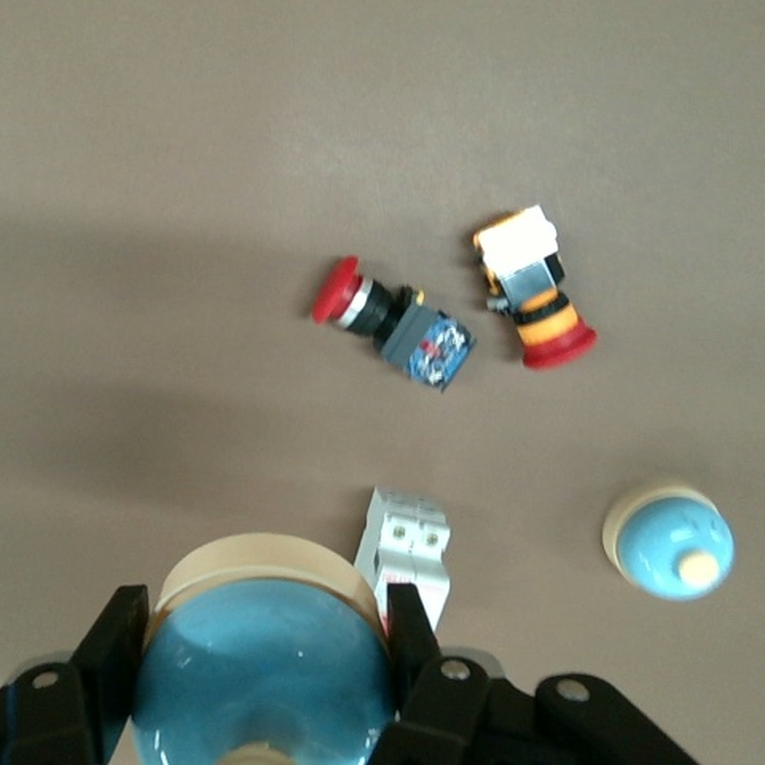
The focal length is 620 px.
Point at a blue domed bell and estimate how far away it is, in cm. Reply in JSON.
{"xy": [258, 663], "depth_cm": 12.2}
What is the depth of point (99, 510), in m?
0.358
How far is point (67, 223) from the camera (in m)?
0.317
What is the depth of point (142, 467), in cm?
35.1
